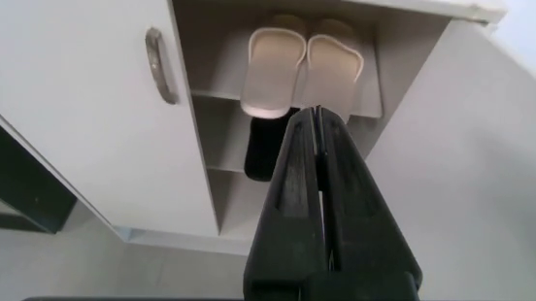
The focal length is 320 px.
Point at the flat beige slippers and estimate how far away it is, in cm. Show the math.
Pixel: (274, 63)
Edges: (248, 62), (297, 69)
Size in pixels = sqrt((297 - 248)**2 + (69 - 62)**2) = 49 px
Actual size ~ 8.6 cm
Distance from the camera = focal length * actual size / size in pixels = 320 * 8.6 / 49 = 56.2 cm
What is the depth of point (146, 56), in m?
0.401
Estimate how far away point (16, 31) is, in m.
0.376
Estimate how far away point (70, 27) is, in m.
0.371
